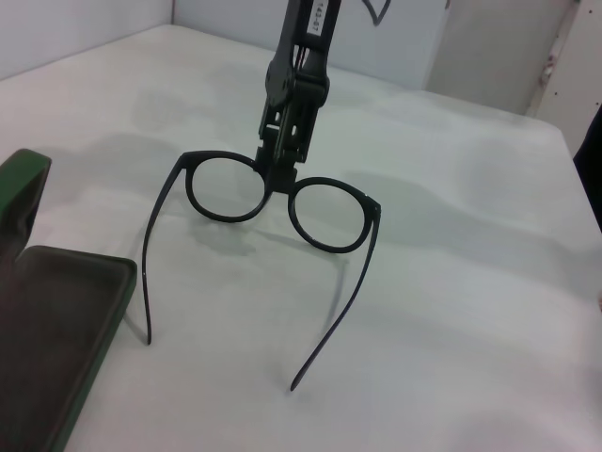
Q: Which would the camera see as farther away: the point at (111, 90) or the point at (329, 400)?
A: The point at (111, 90)
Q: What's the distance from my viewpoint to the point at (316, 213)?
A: About 460 millimeters
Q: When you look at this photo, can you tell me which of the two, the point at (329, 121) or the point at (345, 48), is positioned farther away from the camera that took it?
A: The point at (345, 48)
